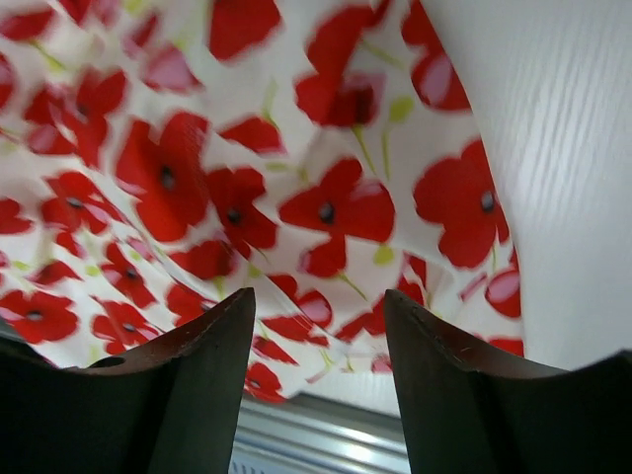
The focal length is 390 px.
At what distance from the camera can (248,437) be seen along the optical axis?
15.03 inches

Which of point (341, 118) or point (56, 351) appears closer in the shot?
point (341, 118)

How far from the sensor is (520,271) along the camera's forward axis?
0.221m

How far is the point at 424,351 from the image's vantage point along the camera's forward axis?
0.099 metres

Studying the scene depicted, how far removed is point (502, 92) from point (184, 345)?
0.592 feet

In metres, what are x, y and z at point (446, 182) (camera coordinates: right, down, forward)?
(0.064, -0.029, 0.194)

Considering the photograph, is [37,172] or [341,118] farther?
[37,172]

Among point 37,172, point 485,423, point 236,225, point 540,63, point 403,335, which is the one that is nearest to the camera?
point 485,423

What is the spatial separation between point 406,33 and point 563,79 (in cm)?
7.5

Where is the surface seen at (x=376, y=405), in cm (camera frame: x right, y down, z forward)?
(4.5, 13.2, 30.5)

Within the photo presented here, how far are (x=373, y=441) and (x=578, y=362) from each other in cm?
17.3

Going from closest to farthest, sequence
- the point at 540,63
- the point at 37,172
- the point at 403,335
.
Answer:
1. the point at 403,335
2. the point at 540,63
3. the point at 37,172

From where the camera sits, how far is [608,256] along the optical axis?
0.202m

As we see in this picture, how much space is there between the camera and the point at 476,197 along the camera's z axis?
193 millimetres

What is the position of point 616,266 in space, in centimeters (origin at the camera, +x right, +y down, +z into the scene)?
(15.7, 1.4, 20.3)

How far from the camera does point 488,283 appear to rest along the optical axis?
0.223 metres

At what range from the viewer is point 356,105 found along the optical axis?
19.6 cm

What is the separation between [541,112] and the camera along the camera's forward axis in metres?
0.183

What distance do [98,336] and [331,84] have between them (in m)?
0.348

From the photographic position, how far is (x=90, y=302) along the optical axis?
367 mm

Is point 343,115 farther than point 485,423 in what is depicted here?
Yes

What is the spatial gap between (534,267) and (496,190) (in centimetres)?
5.1

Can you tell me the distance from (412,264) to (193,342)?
156 millimetres
